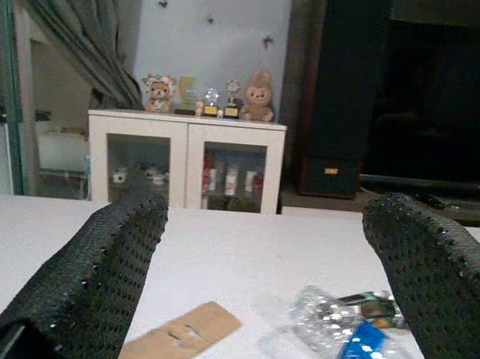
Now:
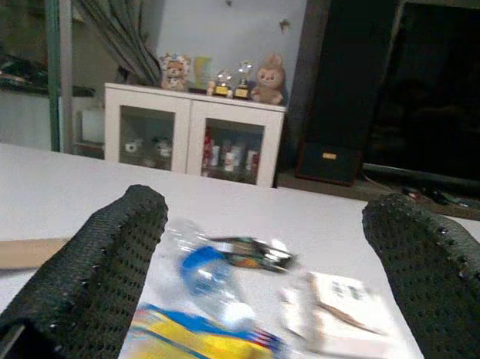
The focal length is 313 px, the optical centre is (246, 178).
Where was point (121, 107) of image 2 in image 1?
[108, 135]
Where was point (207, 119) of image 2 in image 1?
[205, 143]
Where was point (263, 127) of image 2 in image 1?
[265, 147]
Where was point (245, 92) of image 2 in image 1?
[235, 110]
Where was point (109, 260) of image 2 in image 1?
on the gripper
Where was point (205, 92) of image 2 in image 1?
[194, 113]
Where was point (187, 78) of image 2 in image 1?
[173, 99]
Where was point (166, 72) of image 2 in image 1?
[149, 94]
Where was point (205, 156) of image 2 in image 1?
[204, 182]
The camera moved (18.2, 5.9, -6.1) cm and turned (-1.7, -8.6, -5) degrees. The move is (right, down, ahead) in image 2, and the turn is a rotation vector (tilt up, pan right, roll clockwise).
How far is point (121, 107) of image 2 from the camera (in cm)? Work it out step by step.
In image 1: (108, 135)
Lens distortion: small
With the camera's turn undone = (108, 135) rotated by (1.7, 8.6, 5) degrees = (165, 119)
Disparity in x = 165 − 121 = 44 px
Pixels from centre = 165 − 246 = -81 px
Depth = (focal length × move right − pixels from centre × move ahead) ÷ disparity = (313 × 18.2 − (-81) × (-6.1)) ÷ 44 = (5696.6 − 494.1) ÷ 44 = 5202.5 ÷ 44 = 118.2 cm
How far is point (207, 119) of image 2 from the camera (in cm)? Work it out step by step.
In image 1: (205, 143)
Lens distortion: small
With the camera's turn undone = (205, 143) rotated by (1.7, 8.6, 5) degrees = (256, 132)
Disparity in x = 256 − 207 = 49 px
Pixels from centre = 256 − 246 = 10 px
Depth = (focal length × move right − pixels from centre × move ahead) ÷ disparity = (313 × 18.2 − 10 × (-6.1)) ÷ 49 = (5696.6 − (-61)) ÷ 49 = 5757.6 ÷ 49 = 117.5 cm
